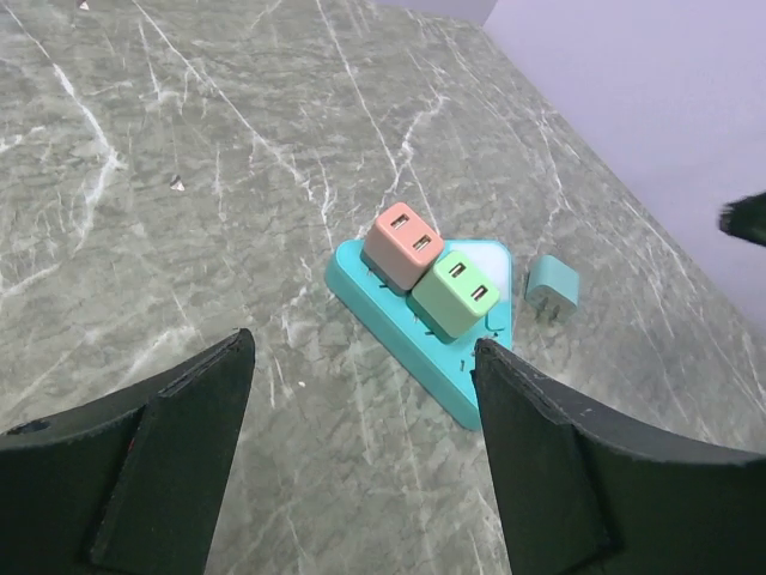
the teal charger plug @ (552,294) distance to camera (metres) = 0.395
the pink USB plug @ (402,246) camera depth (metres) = 0.262
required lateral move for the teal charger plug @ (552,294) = right
